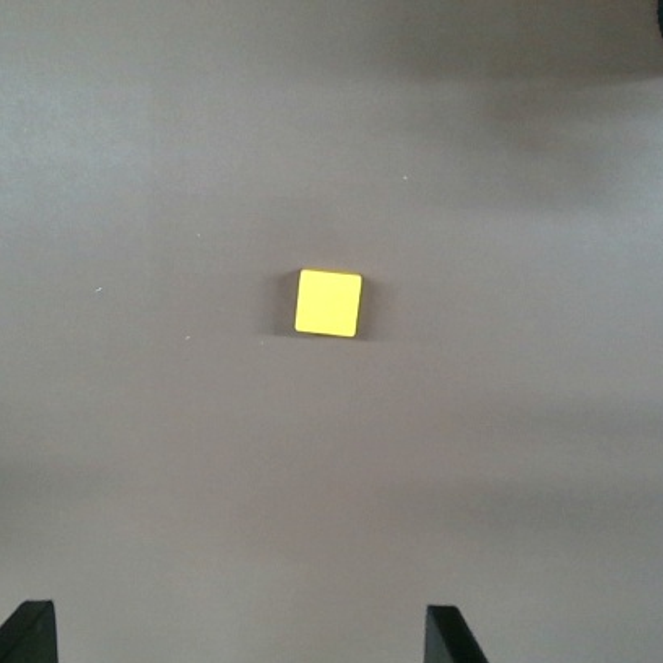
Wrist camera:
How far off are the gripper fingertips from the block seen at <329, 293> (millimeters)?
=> 380
